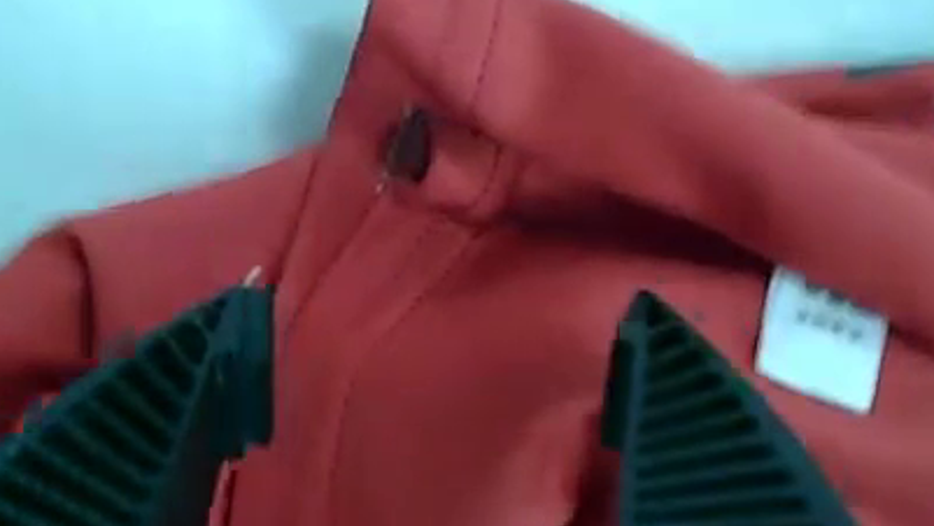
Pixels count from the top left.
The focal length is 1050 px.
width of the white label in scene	0.7 in
